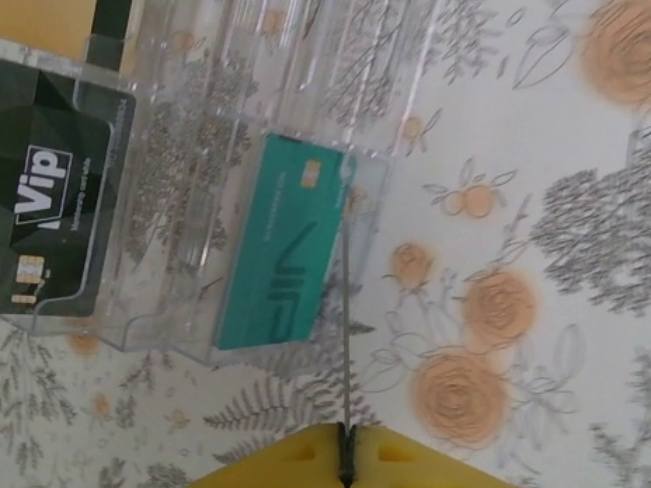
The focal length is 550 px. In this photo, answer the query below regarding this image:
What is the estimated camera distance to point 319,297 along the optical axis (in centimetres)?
24.8

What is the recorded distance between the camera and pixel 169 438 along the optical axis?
30.6 cm

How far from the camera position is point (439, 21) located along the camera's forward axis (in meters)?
0.224

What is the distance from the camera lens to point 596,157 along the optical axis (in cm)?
19.4

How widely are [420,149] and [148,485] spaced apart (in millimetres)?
246

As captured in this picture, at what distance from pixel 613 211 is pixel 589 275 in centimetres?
2.4

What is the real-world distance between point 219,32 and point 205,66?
1.8cm

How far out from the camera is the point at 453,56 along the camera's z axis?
0.221 metres

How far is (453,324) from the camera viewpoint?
0.729 ft

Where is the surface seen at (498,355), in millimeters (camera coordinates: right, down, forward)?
(68, 44, 213)

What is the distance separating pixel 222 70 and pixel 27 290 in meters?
0.142

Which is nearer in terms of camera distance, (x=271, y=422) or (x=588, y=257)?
(x=588, y=257)

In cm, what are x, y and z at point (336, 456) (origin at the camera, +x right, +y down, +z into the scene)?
(0.2, 3.0, 7.7)

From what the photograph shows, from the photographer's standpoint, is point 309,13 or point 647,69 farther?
point 309,13

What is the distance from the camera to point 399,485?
6.9 cm

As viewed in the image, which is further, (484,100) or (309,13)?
(309,13)

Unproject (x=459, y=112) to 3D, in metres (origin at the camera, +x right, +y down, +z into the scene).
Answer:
(0.054, -0.053, 0.220)

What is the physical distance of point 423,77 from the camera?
227mm

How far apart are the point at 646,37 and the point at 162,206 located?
219 millimetres

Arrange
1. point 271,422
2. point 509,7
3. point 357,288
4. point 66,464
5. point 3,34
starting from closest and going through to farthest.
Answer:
point 3,34
point 509,7
point 357,288
point 271,422
point 66,464

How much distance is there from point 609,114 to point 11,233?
0.222 meters

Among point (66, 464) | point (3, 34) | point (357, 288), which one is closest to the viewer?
point (3, 34)

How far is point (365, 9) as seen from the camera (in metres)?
0.240
